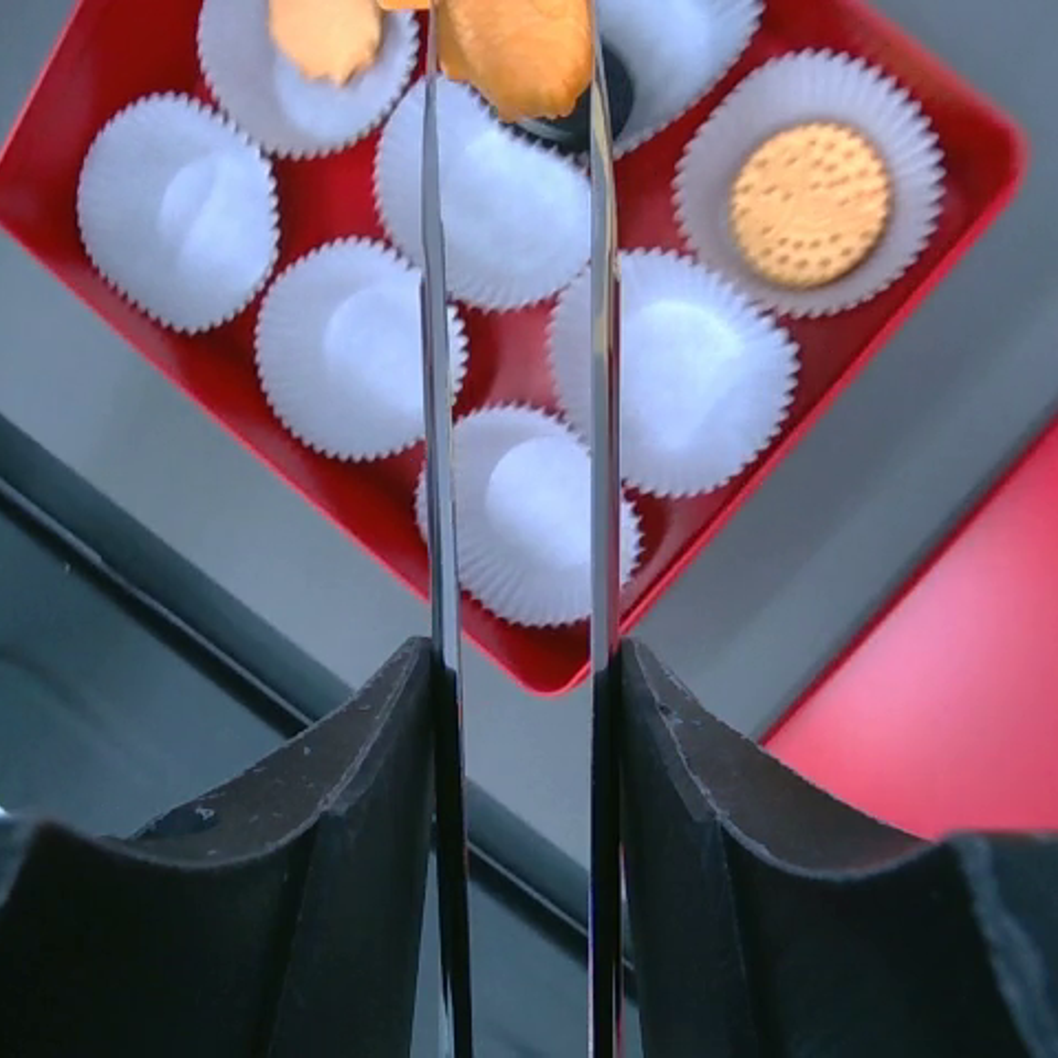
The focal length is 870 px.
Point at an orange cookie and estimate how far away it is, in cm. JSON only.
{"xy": [812, 192], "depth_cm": 26.4}
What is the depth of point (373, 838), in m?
0.077
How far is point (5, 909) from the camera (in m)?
0.031
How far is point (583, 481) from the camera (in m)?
0.289
